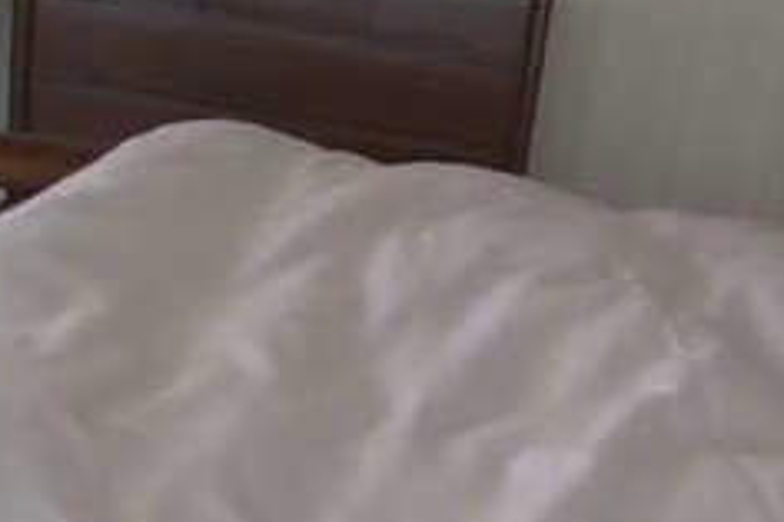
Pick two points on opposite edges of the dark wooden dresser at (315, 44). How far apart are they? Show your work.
True span: about 113.1 cm
Opposite edges: (16, 6), (540, 74)
Span in pixels = sqrt((540 - 16)^2 + (74 - 6)^2) = 528 px
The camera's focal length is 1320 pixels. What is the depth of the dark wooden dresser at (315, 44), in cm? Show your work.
Depth = focal length * true span / span in pixels = 1320 * 113.1 / 528 = 282.8 cm
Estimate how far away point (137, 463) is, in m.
0.550
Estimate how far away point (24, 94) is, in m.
2.837
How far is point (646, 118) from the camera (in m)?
3.479
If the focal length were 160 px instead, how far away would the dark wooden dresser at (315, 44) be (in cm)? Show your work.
Depth = focal length * true span / span in pixels = 160 * 113.1 / 528 = 34.3 cm
